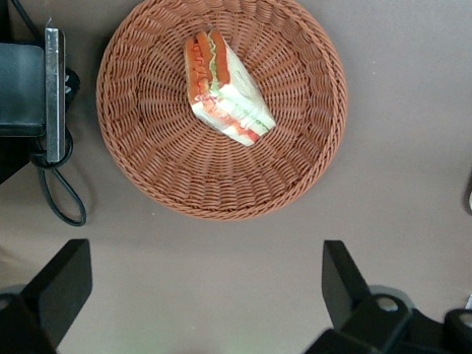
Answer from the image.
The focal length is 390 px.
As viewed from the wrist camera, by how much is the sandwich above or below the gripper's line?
up: 3.3 centimeters

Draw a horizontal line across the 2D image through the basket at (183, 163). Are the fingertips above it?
no

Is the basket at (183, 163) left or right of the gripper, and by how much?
left: 6.1 centimeters

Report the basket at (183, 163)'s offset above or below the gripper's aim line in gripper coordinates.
down: 6.8 centimeters

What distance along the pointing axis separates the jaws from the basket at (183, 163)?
around 35.7 centimeters

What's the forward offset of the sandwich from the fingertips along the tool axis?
around 22.3 centimeters

